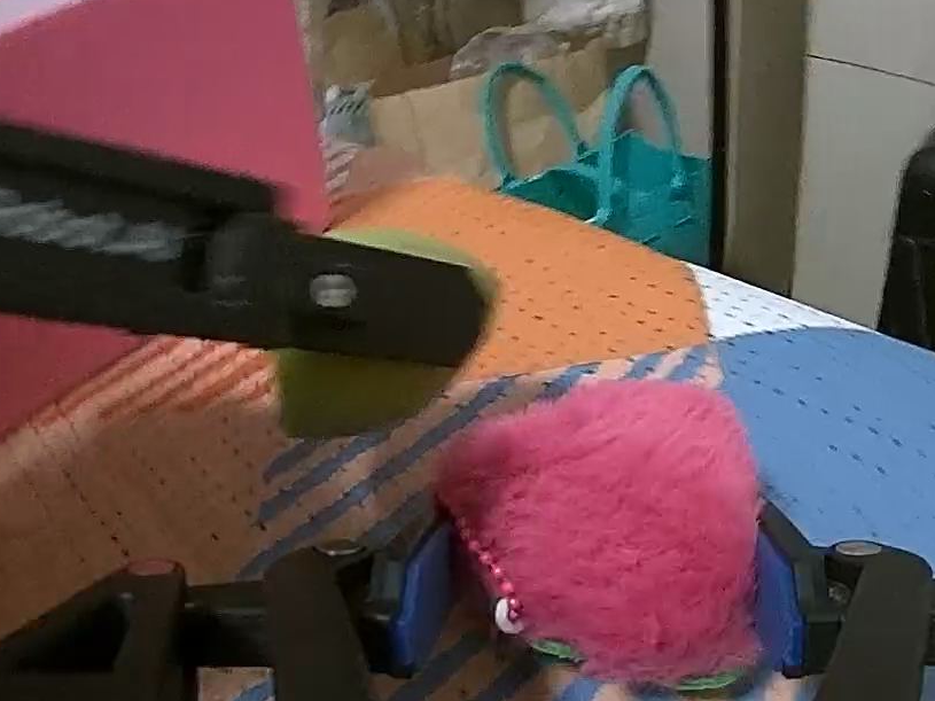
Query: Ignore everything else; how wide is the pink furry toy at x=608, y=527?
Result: ~4.5 cm
